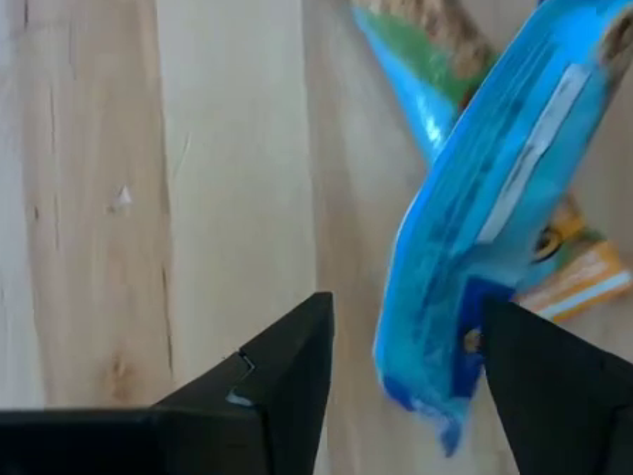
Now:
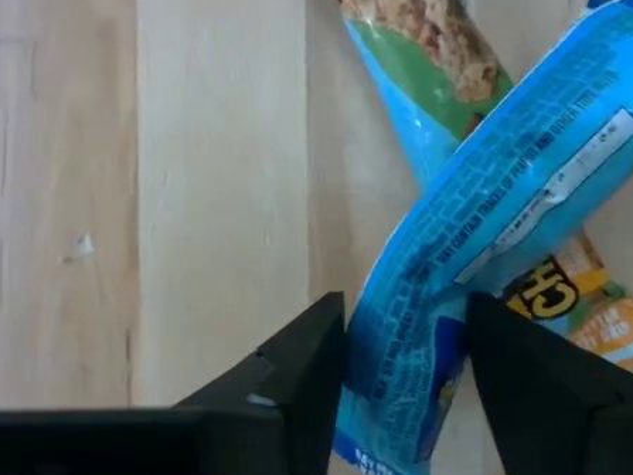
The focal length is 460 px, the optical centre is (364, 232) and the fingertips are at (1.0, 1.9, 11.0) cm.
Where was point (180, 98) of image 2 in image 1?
[198, 67]
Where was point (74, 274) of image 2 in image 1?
[117, 222]
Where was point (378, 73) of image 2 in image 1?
[383, 51]
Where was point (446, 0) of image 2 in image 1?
out of view
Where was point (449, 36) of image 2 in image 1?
[445, 21]
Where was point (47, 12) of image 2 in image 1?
out of view
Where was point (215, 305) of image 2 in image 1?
[238, 248]
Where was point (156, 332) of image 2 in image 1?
[188, 271]
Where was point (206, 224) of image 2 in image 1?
[226, 178]
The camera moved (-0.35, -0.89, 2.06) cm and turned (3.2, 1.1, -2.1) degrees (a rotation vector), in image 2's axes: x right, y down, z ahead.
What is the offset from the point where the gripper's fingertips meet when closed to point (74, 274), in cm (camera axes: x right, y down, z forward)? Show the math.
Match in image 1: (117, 222)
Lens distortion: small
With the camera's turn undone = (117, 222) rotated by (-3.2, -1.1, 2.1) degrees = (106, 238)
Shift in y = 238 - 274 = -36 px
Pixels from centre = 238 - 232 = 6 px
Depth = (focal length * move down - pixels from centre * move ahead) / shift = (460 * (-0.89) - 6 * 2.06) / (-36) = (-409.4 - 12.36) / (-36) = -421.76 / (-36) = 11.7 cm
Right of the camera = (x - centre x) * depth / focal length = (74 - 364) * 11.7 / 460 = -7.4 cm
Down from the camera = (y - centre y) * depth / focal length = (274 - 232) * 11.7 / 460 = 1.1 cm
Offset = (right, down, depth) - fingertips = (-7.4, 1.1, 11.7) - (1.0, 1.9, 11.0) = (-8.4, -0.8, 0.7) cm
Between the fingers? no
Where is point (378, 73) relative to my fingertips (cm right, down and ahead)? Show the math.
Match in image 1: (383, 51)
Lens distortion: small
With the camera's turn undone = (383, 51) rotated by (-3.2, -1.1, 2.1) degrees = (380, 81)
Shift in y = 81 - 73 = 8 px, too small to triangulate
Depth by eye ~ 10.7 cm
Right of the camera = (x - centre x) * depth / focal length = (378 - 364) * 10.7 / 460 = 0.3 cm
Down from the camera = (y - centre y) * depth / focal length = (73 - 232) * 10.7 / 460 = -3.7 cm
Offset = (right, down, depth) - fingertips = (0.3, -3.7, 10.7) - (1.0, 1.9, 11.0) = (-0.7, -5.6, -0.3) cm
Between the fingers? no
